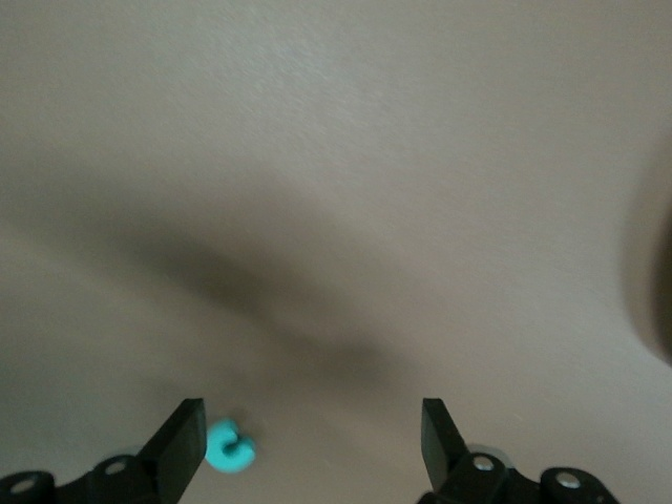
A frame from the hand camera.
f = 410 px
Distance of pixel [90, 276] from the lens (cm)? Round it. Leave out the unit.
19
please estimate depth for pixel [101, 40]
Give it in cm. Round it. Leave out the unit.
17
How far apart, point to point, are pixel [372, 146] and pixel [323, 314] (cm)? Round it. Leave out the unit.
9
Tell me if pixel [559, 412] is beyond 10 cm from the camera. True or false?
true
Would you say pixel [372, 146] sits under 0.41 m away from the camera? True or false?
true
